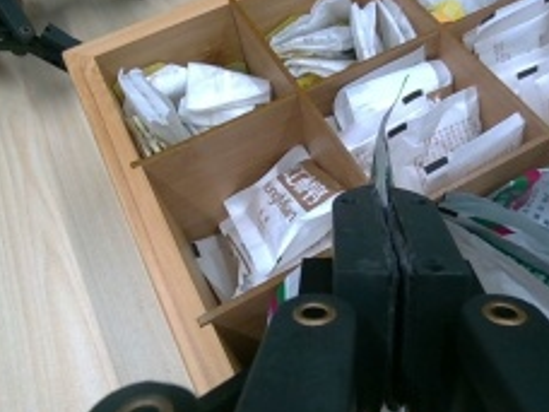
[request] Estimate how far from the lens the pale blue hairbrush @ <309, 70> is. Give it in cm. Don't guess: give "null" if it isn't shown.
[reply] null
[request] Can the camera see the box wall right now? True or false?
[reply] True.
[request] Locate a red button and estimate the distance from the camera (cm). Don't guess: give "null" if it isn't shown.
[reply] null
